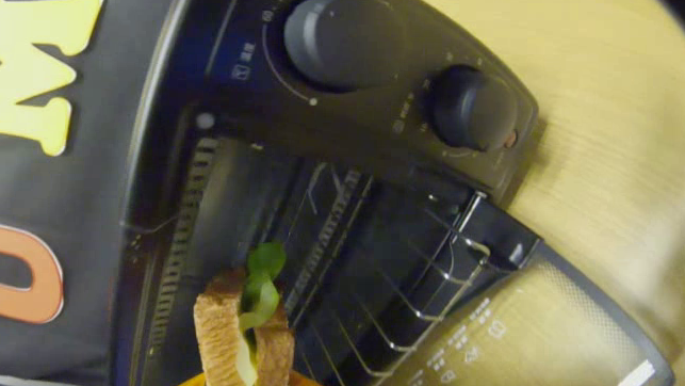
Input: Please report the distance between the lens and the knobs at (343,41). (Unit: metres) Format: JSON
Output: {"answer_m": 0.086}
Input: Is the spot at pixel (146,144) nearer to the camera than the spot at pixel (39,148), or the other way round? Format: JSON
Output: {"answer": "spot at pixel (146,144)"}
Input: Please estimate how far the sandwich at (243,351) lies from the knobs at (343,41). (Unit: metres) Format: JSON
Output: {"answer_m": 0.116}
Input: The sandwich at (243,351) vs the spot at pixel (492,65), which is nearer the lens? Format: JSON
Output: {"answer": "sandwich at (243,351)"}
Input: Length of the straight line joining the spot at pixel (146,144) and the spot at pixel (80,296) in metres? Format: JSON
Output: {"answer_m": 0.684}
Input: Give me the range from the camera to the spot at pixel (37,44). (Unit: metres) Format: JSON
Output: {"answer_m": 0.364}
